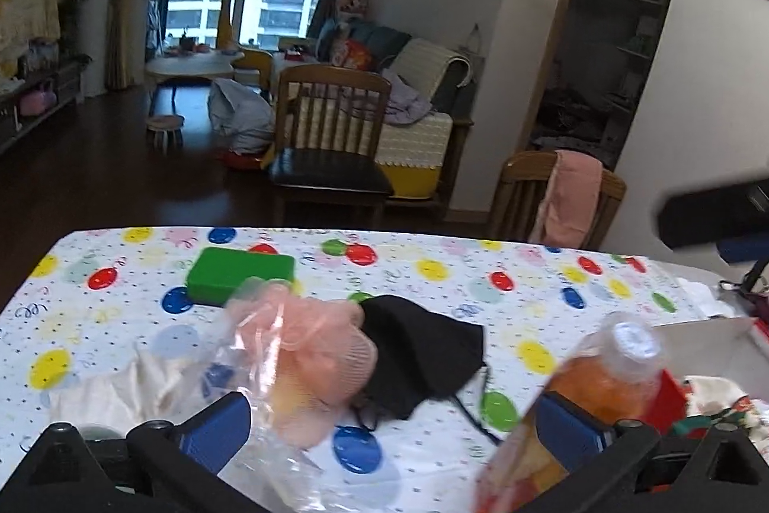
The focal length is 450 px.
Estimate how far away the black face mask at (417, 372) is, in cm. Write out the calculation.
Physical size ≈ 9.8 cm
Edges: (415, 409), (423, 307)
Apparent size = √((423 − 415)² + (409 − 307)²) = 102 px
Distance = focal length × physical size ÷ apparent size = 450 × 9.8 ÷ 102 = 43.2 cm
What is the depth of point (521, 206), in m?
1.158
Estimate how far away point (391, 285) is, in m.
0.530
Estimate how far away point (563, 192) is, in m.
1.136
